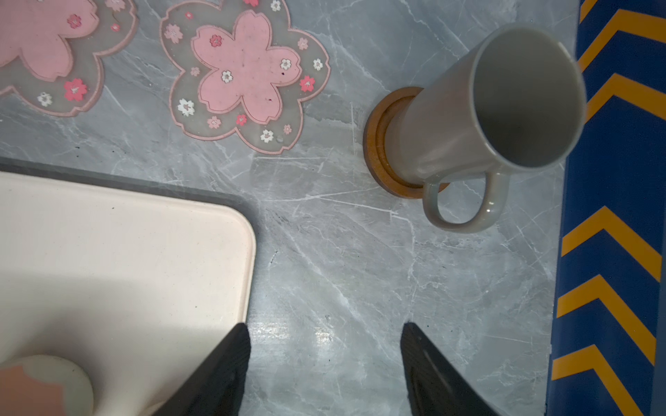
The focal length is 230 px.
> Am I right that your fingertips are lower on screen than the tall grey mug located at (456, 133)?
yes
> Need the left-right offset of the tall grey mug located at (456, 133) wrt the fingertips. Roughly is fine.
right 8 centimeters
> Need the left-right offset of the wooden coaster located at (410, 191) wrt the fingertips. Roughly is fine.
right 9 centimeters
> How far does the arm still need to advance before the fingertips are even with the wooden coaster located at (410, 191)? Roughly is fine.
16 centimeters
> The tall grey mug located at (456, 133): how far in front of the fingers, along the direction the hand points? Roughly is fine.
8 centimeters
